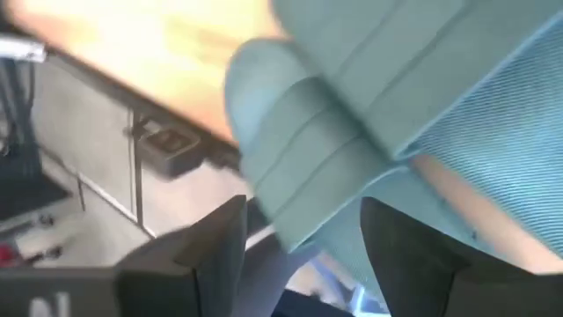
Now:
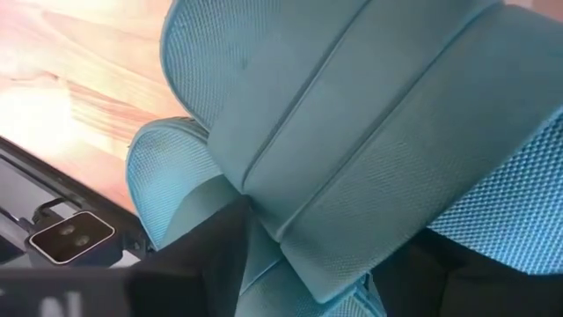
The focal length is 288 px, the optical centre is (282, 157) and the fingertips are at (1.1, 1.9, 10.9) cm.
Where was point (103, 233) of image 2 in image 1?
[190, 142]
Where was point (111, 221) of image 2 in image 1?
[194, 135]
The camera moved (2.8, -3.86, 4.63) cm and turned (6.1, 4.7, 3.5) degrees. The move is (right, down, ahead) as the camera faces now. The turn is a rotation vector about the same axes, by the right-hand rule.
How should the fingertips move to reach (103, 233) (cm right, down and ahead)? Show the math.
Same point in image 1: (190, 142)
Lens distortion: small
With the camera's turn undone = (190, 142) rotated by (-6.1, -4.7, -3.5) degrees = (163, 179)
Shift in x = 163 - 103 = 60 px
Pixels from centre = 163 - 282 = -119 px
Depth = (focal length * move right - pixels from centre * move ahead) / shift = (288 * 2.8 - (-119) * 4.63) / 60 = (806.4 - (-550.97)) / 60 = 1357.37 / 60 = 22.6 cm
Right of the camera: about -14.2 cm
Down from the camera: about 6.1 cm
Offset = (right, down, depth) - fingertips = (-14.2, 6.1, 22.6) - (1.1, 1.9, 10.9) = (-15.3, 4.2, 11.7) cm
Between the fingers? no
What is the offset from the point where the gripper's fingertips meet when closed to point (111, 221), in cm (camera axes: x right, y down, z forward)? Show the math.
Same point in image 1: (194, 135)
Lens distortion: small
With the camera's turn undone = (194, 135) rotated by (-6.1, -4.7, -3.5) degrees = (167, 172)
Shift in x = 167 - 111 = 56 px
Pixels from centre = 167 - 282 = -115 px
Depth = (focal length * move right - pixels from centre * move ahead) / shift = (288 * 2.8 - (-115) * 4.63) / 56 = (806.4 - (-532.45)) / 56 = 1338.85 / 56 = 23.9 cm
Right of the camera: about -14.4 cm
Down from the camera: about 5.4 cm
Offset = (right, down, depth) - fingertips = (-14.4, 5.4, 23.9) - (1.1, 1.9, 10.9) = (-15.5, 3.5, 13.0) cm
Between the fingers? no
